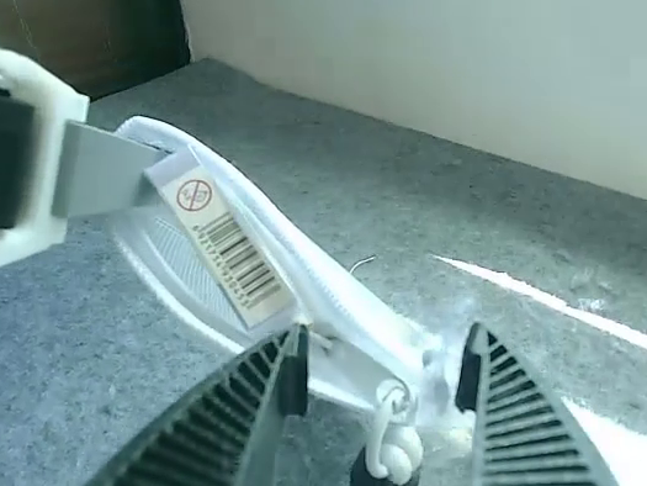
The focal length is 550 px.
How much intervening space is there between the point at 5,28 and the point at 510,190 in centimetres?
55.7

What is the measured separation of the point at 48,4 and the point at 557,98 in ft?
1.814

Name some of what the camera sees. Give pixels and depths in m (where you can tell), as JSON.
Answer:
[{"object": "pouch", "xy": [236, 271], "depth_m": 0.164}, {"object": "pale wall", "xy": [494, 48], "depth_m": 0.474}, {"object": "zip pull cord", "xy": [386, 449]}]

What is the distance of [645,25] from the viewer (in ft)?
1.275

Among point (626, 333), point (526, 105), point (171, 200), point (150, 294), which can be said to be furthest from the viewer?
point (526, 105)

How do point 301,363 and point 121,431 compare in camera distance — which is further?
point 121,431

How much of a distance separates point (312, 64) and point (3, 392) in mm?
446

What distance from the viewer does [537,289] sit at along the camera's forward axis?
0.378m

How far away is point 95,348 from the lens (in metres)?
0.366

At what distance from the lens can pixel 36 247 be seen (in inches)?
5.52

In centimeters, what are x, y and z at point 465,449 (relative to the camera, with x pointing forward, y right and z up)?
(29.0, 7.4, -10.8)

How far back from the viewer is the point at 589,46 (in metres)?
0.421

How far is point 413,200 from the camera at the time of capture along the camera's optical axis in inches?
18.65

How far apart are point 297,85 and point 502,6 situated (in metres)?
0.277

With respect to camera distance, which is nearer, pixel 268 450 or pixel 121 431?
pixel 268 450

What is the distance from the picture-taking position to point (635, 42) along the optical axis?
39.9cm

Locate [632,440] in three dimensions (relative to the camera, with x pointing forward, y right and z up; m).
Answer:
(0.285, 0.161, -0.103)

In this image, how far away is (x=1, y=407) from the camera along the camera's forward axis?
13.18 inches
